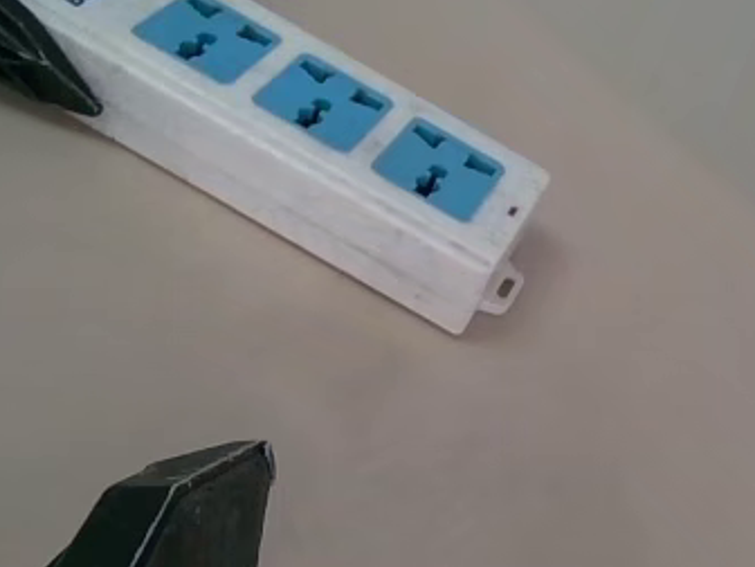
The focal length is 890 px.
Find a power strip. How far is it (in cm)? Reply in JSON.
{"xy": [214, 86], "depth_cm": 24.5}
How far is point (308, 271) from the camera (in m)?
0.268
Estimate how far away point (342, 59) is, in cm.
26.9
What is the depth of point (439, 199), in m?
0.252
